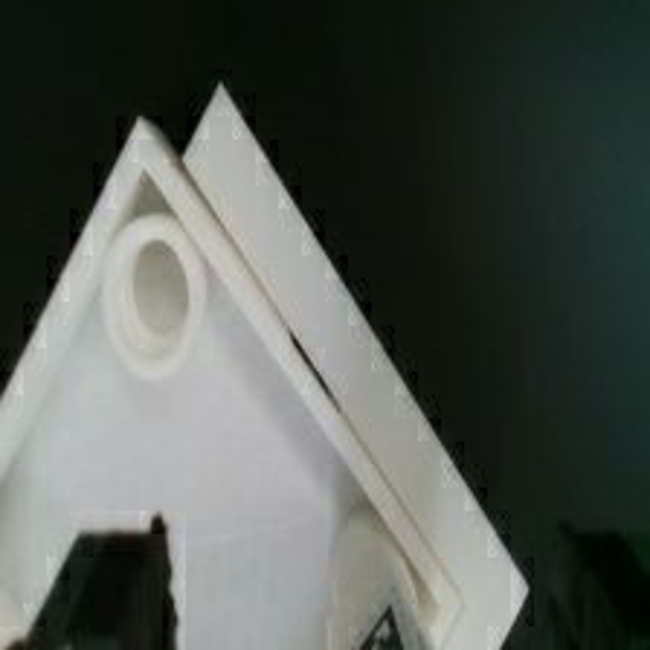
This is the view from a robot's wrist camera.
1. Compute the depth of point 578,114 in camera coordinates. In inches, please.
8.3in
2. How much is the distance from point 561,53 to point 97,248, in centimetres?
19.8cm
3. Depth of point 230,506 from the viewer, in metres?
0.202m
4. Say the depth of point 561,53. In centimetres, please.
20.6cm
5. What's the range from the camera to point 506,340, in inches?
8.5in
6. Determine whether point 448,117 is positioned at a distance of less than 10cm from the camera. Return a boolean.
False
